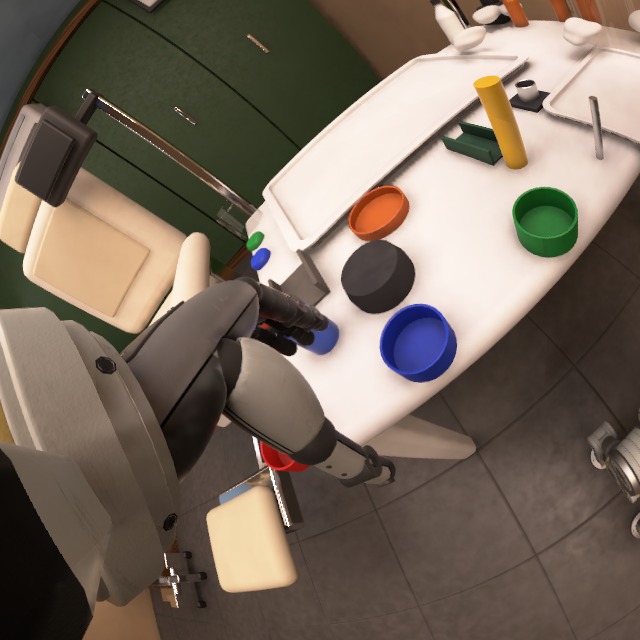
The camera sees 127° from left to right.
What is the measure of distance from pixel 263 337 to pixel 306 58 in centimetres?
260.0

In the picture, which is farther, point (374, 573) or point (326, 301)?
point (374, 573)

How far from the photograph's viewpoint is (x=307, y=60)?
5.511 feet

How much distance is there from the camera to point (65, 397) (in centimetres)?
2.7

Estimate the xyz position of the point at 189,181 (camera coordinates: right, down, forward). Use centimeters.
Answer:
(-110.2, -117.0, 208.2)

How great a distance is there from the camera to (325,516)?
1062mm

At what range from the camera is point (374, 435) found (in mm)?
312

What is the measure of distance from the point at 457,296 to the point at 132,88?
261.7cm

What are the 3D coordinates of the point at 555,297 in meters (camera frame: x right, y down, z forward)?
(0.873, -0.083, 0.823)

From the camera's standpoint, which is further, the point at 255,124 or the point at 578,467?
the point at 255,124

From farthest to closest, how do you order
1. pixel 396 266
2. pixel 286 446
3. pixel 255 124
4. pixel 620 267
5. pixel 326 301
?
pixel 255 124 > pixel 620 267 > pixel 326 301 > pixel 396 266 > pixel 286 446

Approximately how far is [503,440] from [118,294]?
1657 mm

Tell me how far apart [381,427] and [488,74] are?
734 mm

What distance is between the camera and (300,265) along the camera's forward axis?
1.687 feet

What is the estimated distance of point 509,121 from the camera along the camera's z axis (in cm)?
23.7

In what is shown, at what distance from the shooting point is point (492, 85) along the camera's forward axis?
8.07 inches

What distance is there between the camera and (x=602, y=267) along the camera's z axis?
0.707 meters

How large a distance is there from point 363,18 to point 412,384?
8.017ft

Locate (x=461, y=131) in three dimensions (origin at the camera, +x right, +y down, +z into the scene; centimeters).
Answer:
(25.1, -33.4, 39.4)

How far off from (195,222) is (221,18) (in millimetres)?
1827

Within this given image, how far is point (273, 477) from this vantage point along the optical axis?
81.5 centimetres

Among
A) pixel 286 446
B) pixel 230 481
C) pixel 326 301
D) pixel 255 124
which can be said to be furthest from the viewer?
pixel 255 124

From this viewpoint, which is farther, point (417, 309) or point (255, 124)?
point (255, 124)
